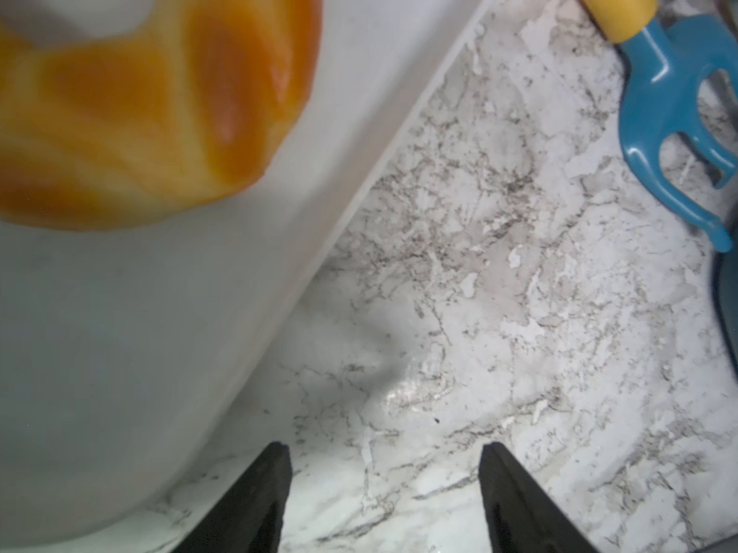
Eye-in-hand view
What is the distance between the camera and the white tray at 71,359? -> ~8.5 cm.
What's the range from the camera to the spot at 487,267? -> ~12.6 cm.
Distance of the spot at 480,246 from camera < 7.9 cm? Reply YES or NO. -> NO.
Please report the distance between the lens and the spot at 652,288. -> ~16.1 cm.
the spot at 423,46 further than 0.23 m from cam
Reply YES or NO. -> NO.
